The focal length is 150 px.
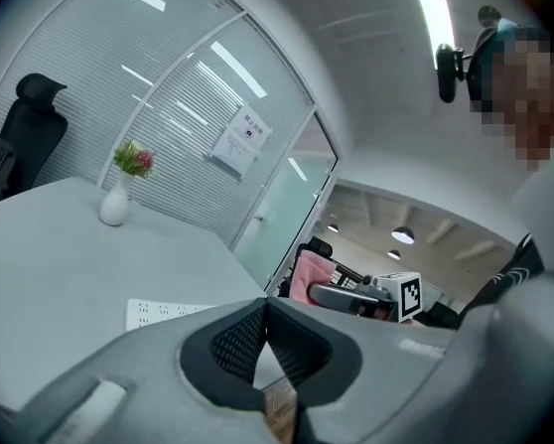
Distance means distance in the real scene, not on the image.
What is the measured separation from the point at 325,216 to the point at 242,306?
587.4 centimetres

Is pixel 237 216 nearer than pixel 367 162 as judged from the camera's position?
Yes

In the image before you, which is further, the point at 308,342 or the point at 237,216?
the point at 237,216

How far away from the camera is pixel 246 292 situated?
0.572 m

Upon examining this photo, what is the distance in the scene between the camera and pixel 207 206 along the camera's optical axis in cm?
110.1

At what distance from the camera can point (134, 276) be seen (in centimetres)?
28.8

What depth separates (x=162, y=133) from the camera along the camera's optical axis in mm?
713

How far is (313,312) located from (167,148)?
1.128 metres

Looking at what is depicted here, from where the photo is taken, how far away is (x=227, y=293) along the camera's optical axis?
0.492m

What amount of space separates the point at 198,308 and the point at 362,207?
16.023 ft

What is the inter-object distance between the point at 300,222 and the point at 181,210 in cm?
160.6

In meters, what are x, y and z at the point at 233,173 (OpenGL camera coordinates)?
(-0.348, 0.397, -1.154)

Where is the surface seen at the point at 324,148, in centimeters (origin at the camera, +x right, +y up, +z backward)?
(70.6, 109.4, -206.4)

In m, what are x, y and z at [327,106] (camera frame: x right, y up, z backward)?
(0.648, 1.464, -1.597)

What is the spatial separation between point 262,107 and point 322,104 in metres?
0.927

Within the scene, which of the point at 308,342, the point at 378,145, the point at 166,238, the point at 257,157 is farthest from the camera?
the point at 378,145

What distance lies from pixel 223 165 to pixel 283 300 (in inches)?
46.08

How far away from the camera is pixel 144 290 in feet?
0.901

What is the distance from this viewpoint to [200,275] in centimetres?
49.3

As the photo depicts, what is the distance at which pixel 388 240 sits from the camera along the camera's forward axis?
467.5cm

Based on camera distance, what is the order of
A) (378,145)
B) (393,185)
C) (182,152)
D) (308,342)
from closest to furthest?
1. (308,342)
2. (182,152)
3. (393,185)
4. (378,145)

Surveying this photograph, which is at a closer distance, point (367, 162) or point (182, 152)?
point (182, 152)

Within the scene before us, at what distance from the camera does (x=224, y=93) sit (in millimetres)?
860
